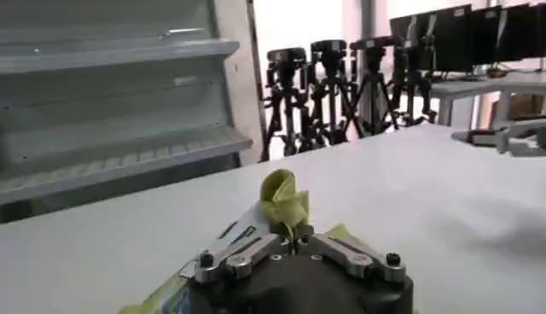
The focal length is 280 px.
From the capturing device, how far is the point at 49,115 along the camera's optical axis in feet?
3.652

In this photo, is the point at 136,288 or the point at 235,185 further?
the point at 235,185

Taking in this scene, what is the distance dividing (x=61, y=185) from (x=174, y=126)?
21.16 inches

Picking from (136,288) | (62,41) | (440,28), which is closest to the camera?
(136,288)

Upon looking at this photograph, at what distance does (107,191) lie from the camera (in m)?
1.238

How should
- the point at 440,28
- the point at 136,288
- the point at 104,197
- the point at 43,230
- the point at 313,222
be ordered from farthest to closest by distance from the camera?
1. the point at 440,28
2. the point at 104,197
3. the point at 43,230
4. the point at 313,222
5. the point at 136,288

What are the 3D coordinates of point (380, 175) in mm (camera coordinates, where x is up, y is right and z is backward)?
(-28, 200, -528)

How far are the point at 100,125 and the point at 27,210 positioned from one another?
436 mm

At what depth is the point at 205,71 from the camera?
4.306ft

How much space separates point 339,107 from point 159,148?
3.194 feet

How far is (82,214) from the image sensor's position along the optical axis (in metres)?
0.497

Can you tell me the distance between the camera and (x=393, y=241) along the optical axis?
344 millimetres

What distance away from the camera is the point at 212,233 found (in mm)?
401

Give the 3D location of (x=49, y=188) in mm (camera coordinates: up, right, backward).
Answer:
(-89, -702, -871)

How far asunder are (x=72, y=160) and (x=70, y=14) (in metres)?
0.570

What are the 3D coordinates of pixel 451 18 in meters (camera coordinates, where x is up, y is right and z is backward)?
(0.788, 0.986, -1.547)

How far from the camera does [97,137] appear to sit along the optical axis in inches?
47.25

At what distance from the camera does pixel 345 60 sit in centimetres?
148.9

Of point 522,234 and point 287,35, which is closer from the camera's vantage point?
point 522,234

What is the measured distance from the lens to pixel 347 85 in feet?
5.179

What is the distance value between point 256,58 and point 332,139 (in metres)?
0.625

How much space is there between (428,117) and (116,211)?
5.038ft

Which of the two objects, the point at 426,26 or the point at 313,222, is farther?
the point at 426,26
